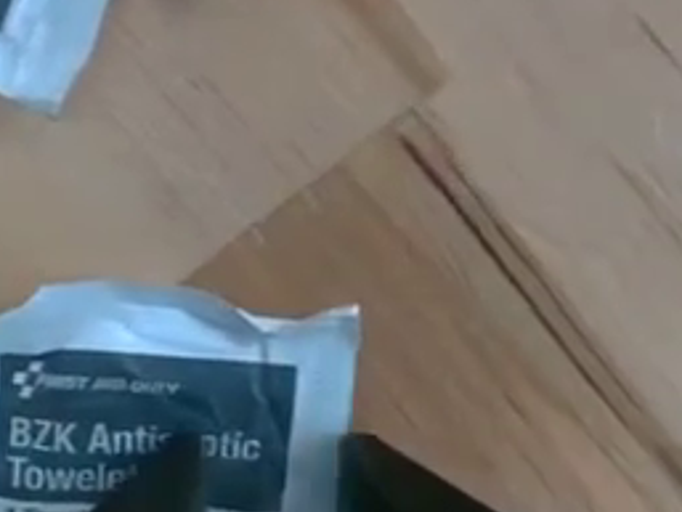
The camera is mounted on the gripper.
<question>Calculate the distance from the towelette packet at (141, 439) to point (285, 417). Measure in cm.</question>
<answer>About 1.7 centimeters.</answer>
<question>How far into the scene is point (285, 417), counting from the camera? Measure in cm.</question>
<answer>About 9.9 centimeters.</answer>
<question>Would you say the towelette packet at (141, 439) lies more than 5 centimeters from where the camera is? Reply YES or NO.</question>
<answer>YES.</answer>
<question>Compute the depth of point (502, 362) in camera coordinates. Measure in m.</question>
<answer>About 0.105 meters.</answer>
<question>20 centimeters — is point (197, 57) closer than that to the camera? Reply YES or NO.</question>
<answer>YES.</answer>
